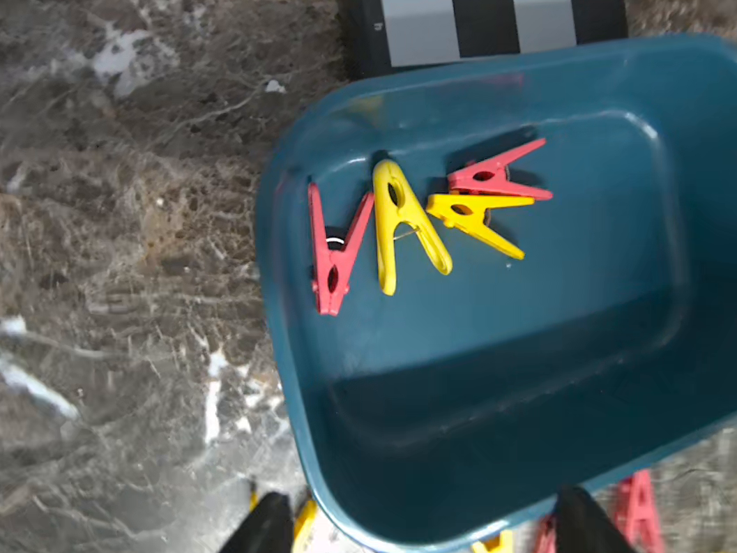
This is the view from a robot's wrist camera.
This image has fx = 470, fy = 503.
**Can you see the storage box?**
Yes.

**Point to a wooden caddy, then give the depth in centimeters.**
Not found.

